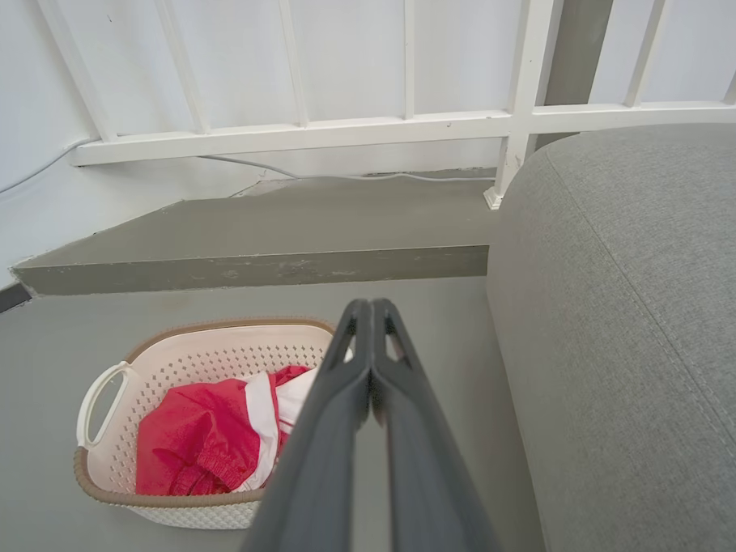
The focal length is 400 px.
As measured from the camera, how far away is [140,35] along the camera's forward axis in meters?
0.743

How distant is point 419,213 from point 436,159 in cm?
22.2

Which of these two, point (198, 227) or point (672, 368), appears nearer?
point (672, 368)

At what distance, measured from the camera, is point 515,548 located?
410 mm

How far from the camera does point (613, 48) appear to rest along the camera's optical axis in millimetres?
813

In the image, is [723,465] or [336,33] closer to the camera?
[723,465]

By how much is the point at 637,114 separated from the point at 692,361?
0.663 meters

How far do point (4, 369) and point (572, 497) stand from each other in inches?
34.31

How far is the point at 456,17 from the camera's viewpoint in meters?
0.830

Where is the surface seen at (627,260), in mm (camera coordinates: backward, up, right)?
(-291, 11, 189)

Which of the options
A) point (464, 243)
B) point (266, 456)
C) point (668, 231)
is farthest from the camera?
point (464, 243)

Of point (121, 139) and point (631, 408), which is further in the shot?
point (121, 139)

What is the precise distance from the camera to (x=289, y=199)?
0.913 meters

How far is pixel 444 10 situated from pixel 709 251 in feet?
2.552

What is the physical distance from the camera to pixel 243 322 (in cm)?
51.9

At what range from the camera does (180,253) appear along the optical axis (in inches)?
30.16

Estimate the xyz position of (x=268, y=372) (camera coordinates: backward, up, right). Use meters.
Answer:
(-0.530, -0.131, -0.133)

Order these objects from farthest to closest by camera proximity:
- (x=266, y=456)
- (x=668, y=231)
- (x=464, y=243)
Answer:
(x=464, y=243)
(x=266, y=456)
(x=668, y=231)

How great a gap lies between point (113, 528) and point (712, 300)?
62.6 cm

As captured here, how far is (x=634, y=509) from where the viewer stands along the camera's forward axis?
0.714 ft

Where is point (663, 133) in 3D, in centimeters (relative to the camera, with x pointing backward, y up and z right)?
(-40.5, 14.6, 30.2)

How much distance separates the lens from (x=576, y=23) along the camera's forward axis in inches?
31.21

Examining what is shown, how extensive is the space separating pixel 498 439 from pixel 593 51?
0.802m
